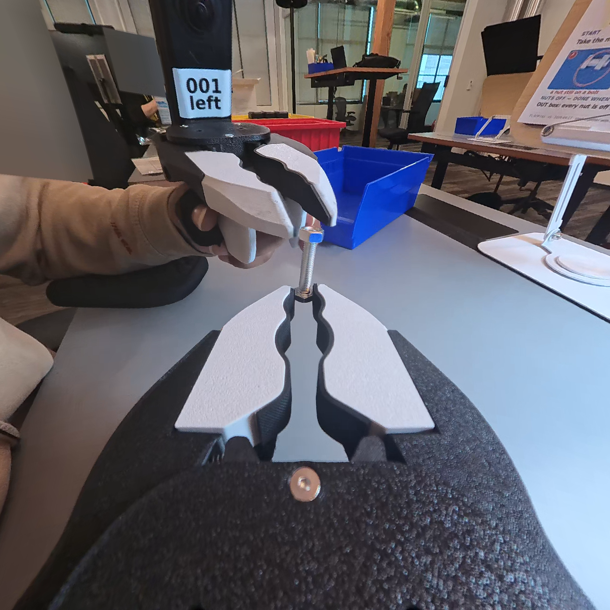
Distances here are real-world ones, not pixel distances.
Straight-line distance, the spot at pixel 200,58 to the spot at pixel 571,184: 46.1cm.
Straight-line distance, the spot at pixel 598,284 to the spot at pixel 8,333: 62.5cm.
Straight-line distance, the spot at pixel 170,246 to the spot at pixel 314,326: 17.7cm.
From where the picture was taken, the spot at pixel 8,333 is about 20.8cm away.
